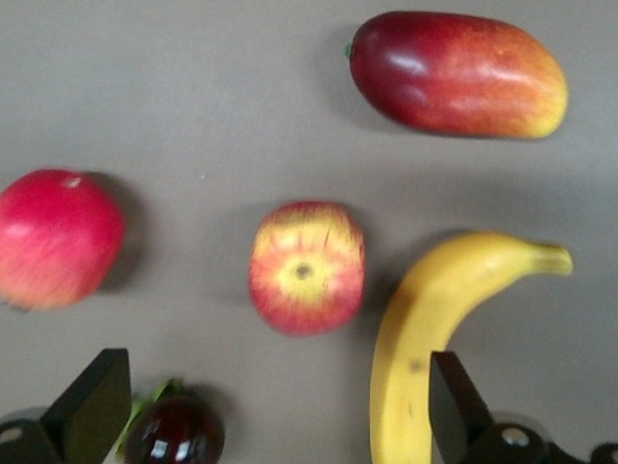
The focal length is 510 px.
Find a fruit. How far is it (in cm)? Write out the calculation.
Location: (440, 72)
Opposite edges: (349, 65), (566, 83)
Size in the image = √((566 - 349)² + (83 - 65)²) = 218 px
Real size ≈ 11.7 cm
Depth = focal length · real size / size in the image = 510 · 11.7 / 218 = 27.4 cm
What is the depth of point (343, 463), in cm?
33.8
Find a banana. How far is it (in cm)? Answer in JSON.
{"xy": [469, 267], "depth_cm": 29.0}
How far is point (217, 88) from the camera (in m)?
0.321
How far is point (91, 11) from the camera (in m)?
0.320
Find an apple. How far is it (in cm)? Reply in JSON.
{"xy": [49, 239], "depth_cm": 26.7}
